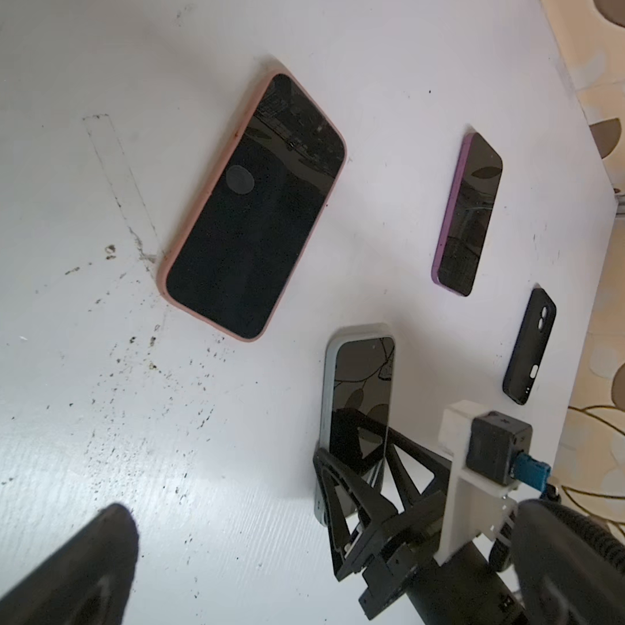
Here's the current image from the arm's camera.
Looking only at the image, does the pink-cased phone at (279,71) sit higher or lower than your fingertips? Higher
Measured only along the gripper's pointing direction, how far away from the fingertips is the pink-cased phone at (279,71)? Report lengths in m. 0.209 metres
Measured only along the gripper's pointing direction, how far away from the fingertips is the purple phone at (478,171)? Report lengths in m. 0.349 metres
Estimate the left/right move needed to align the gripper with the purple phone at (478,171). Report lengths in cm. Right 16.2 centimetres
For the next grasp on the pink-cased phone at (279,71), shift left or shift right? Left
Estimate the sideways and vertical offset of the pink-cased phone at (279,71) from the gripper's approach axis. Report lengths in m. Left 0.025 metres, then up 0.103 metres
